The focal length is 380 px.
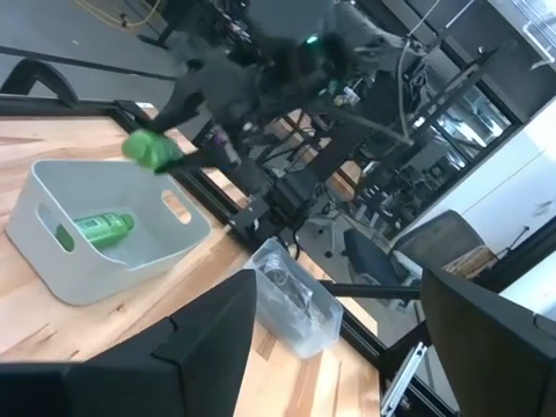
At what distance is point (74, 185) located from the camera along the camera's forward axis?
46.5 centimetres

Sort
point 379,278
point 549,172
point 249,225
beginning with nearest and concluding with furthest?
point 249,225
point 379,278
point 549,172

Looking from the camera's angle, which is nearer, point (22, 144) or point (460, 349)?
point (460, 349)

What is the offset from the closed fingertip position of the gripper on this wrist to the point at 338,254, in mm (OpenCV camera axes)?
(555, 408, 3370)

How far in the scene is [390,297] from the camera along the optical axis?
2.269 ft

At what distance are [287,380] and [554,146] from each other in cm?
444.2

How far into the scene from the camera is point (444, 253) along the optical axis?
94.41 inches

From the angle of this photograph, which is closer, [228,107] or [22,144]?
[228,107]

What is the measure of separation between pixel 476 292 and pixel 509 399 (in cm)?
2.4

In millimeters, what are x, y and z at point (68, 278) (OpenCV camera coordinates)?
(-199, 67, 375)

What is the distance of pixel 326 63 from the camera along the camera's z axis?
0.37 meters

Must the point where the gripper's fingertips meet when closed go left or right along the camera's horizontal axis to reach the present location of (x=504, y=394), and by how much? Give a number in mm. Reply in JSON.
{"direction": "right", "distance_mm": 23}

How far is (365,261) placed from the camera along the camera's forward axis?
2.29 m

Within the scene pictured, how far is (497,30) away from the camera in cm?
395.6

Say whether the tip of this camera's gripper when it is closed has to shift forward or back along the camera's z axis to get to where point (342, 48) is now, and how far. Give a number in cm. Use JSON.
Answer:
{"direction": "forward", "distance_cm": 27.2}

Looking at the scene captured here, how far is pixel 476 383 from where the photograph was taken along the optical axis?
0.07 metres

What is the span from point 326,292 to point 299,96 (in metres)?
0.39

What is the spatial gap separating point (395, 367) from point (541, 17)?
13.937 ft

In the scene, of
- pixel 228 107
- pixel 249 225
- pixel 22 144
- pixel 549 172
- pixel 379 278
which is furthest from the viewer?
pixel 549 172

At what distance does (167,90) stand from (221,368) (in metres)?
4.00

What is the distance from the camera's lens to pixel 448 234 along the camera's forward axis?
8.393 ft

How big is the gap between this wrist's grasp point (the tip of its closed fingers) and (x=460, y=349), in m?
0.04

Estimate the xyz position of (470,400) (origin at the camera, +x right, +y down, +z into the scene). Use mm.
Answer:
(42, 42, 78)

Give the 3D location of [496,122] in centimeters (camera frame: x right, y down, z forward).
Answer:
(246.3, -97.4, 402.8)

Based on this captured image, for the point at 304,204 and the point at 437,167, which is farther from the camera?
the point at 437,167

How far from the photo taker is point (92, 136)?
2.118ft

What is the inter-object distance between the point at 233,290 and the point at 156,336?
2.4 cm
